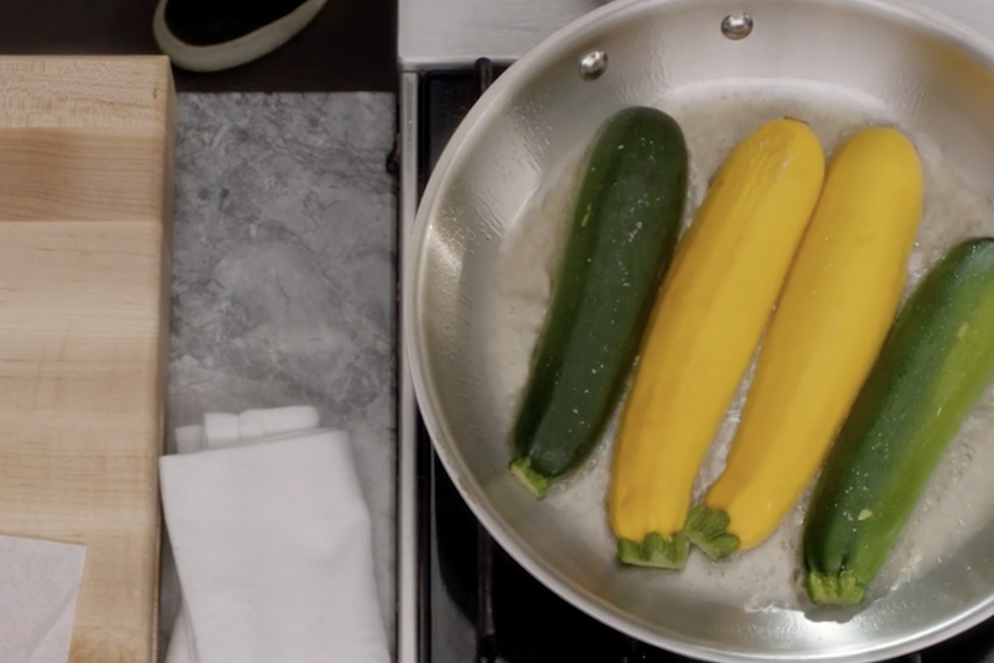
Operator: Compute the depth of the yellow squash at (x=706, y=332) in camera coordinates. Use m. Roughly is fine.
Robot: 0.71 m or so.
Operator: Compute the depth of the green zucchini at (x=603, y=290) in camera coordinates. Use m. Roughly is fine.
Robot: 0.71 m or so.
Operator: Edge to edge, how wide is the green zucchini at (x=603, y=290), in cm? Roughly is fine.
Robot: My estimate is 4 cm.
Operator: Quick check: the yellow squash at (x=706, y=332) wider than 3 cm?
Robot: Yes
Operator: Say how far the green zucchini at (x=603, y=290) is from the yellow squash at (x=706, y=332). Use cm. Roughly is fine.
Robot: 4 cm or so.
